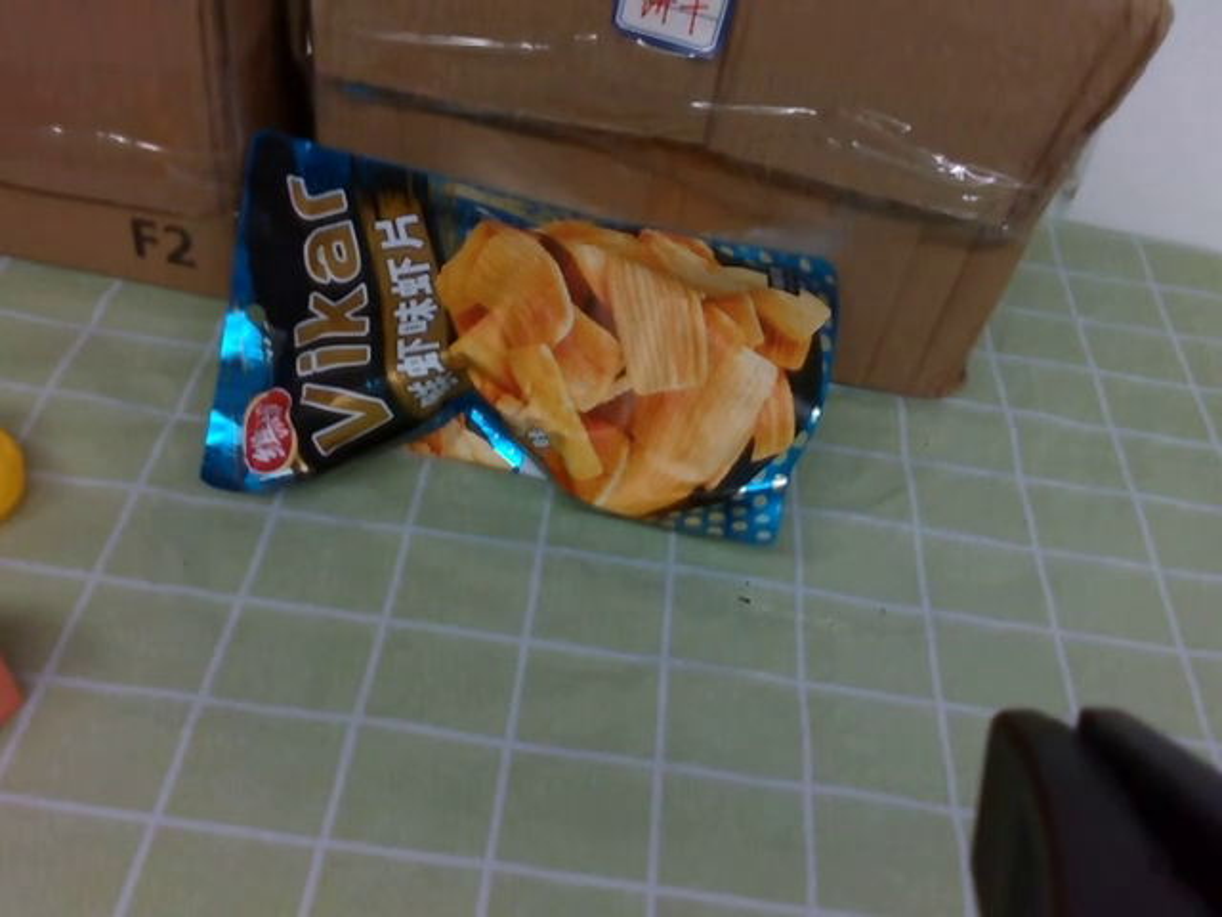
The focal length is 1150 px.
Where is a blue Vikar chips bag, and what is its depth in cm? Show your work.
Pixel: (634, 363)
Edge pixels: (232, 308), (824, 401)
Span in pixels = √((824 - 232)² + (401 - 308)²) = 599 px
True span ≈ 21.8 cm
Depth = focal length × true span / span in pixels = 1150 × 21.8 / 599 = 41.9 cm
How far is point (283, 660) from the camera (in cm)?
37.6
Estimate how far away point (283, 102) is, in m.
0.47
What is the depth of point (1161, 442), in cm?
51.3
